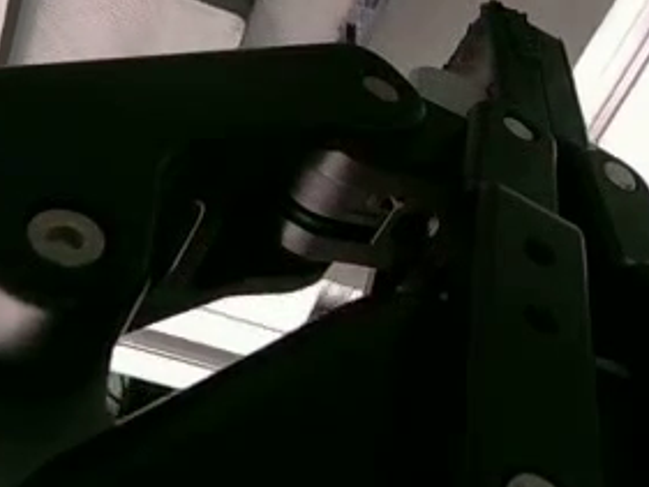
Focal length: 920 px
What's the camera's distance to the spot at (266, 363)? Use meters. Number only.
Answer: 0.082
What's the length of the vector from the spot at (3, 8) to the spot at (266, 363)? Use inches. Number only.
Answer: 5.6
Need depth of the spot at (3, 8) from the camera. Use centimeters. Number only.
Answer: 19.6
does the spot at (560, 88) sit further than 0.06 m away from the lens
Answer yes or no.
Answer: Yes
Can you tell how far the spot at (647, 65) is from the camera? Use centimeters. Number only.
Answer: 20.7
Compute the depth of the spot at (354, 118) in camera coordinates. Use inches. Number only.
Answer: 4.2
